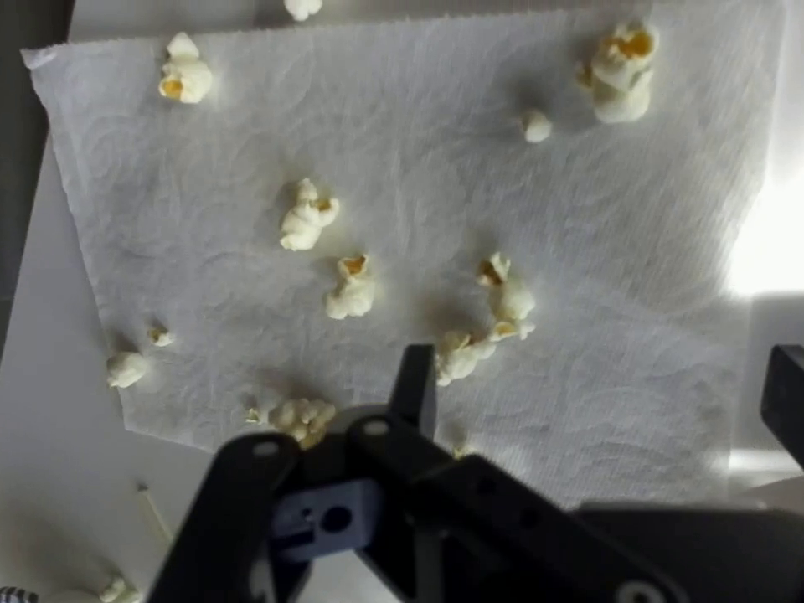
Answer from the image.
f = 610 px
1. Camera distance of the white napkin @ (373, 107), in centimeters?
19.8
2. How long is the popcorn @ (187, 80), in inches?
0.9
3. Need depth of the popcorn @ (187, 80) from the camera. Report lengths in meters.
0.213
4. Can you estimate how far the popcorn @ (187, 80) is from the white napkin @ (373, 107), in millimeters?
70
